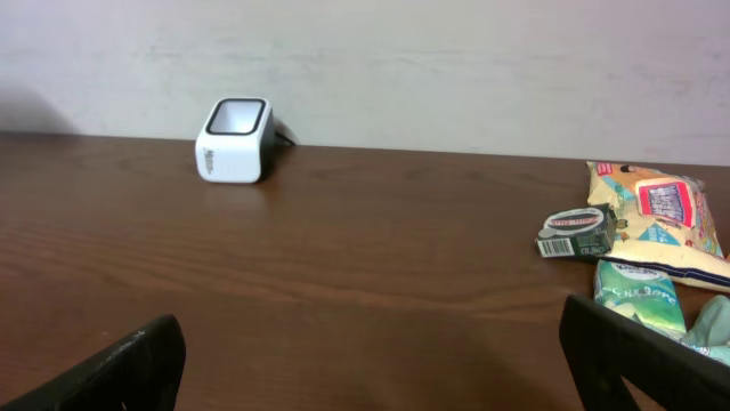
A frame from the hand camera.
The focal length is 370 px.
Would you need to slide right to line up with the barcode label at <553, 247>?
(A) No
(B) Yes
(B)

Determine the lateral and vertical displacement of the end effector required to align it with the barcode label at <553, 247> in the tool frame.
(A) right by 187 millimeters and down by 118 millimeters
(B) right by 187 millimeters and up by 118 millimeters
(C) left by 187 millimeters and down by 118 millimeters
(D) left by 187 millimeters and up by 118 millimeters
(A)

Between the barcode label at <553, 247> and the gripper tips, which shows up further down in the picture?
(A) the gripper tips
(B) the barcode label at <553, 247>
(A)

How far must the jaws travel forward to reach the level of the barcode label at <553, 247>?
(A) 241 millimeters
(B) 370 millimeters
(A)

